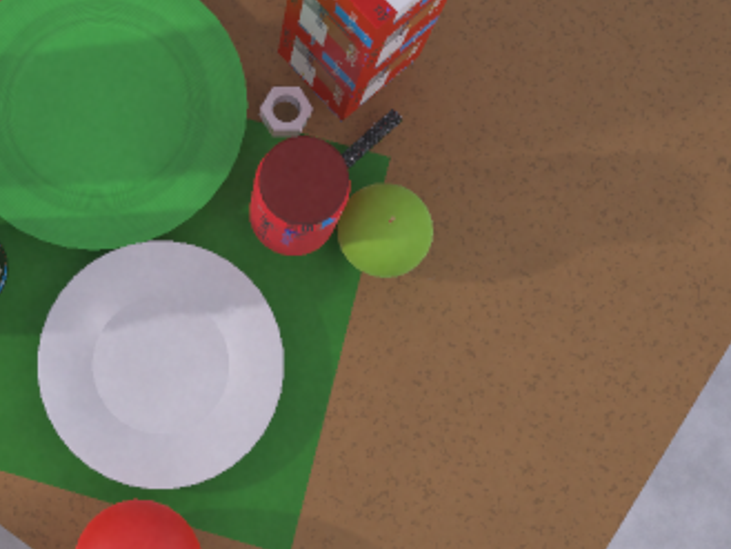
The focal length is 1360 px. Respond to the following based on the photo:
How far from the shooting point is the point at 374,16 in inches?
30.80

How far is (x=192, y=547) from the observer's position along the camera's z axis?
2.807ft

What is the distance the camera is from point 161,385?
3.025 ft

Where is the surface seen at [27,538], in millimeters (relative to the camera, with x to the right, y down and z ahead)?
(-225, 176, 899)

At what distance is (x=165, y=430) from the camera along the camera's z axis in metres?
0.92

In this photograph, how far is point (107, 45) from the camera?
0.96 m

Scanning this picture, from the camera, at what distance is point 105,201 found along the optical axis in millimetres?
934

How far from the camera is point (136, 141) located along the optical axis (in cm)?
94.8

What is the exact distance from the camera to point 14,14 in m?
0.94

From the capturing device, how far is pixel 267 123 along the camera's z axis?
0.95 meters
